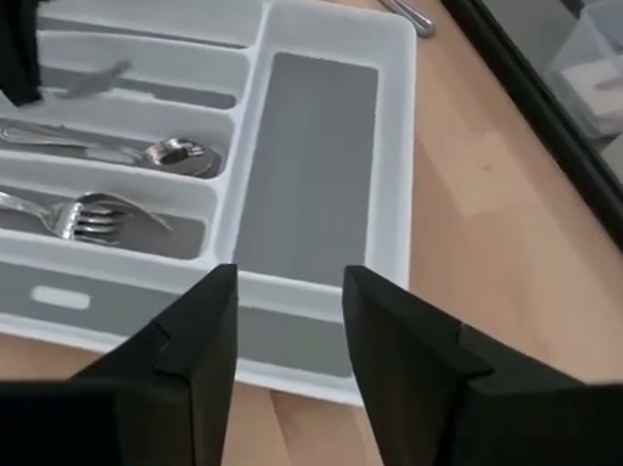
Looking at the image, is the spoon at [168, 152] situated on the gripper's left or right?
left
How deep is the spoon at [168, 152] relative to the fingertips, in the gripper's pointing direction, in cm? Leave out the unit.
25.7
